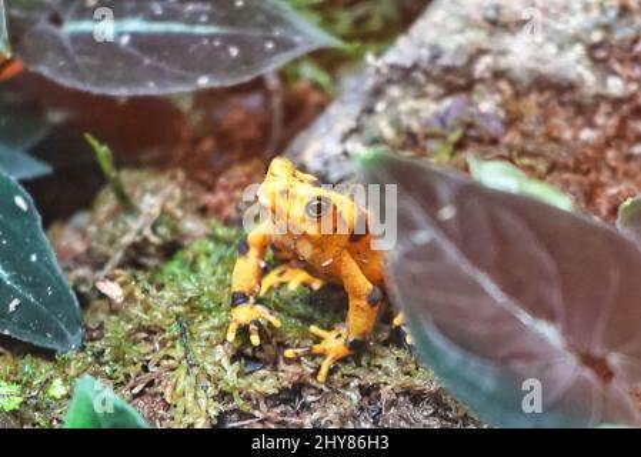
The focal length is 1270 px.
Prompt: Can I get the width of the orange frog located at <319, 254>?
Response: I'd say 2.4 cm.

